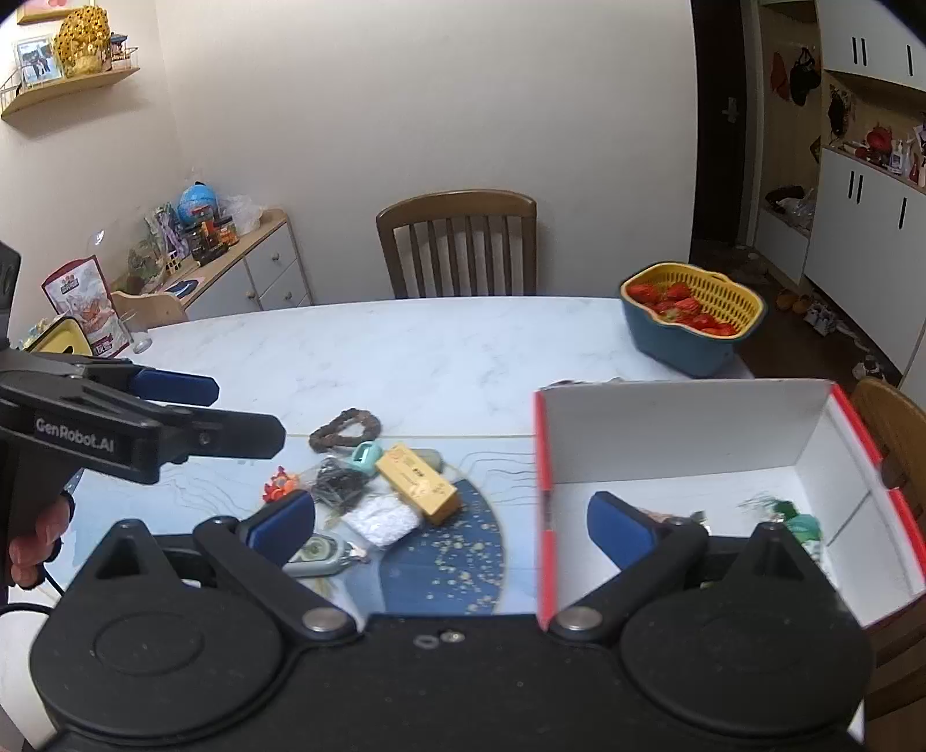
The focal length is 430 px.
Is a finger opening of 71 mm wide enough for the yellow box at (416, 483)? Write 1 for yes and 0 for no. 1
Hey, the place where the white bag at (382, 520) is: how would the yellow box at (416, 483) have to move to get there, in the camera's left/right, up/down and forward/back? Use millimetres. 30 mm to the left, 33 mm down and 3 mm back
